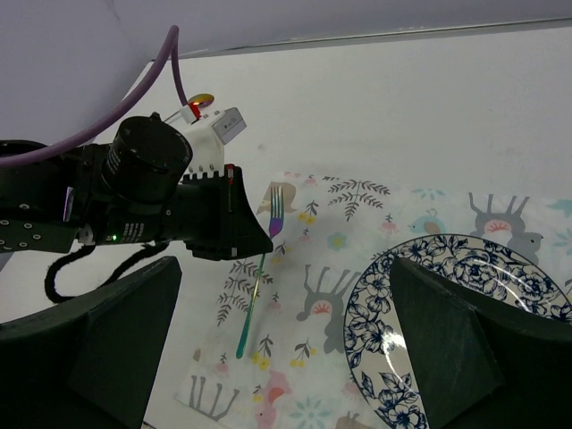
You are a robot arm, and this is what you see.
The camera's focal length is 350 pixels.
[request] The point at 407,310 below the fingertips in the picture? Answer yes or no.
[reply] yes
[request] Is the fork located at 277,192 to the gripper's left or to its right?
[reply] left
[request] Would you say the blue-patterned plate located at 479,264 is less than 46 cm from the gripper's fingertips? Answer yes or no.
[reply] yes
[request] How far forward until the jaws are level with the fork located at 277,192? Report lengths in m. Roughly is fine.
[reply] about 0.30 m
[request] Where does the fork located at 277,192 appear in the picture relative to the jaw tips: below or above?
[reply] above
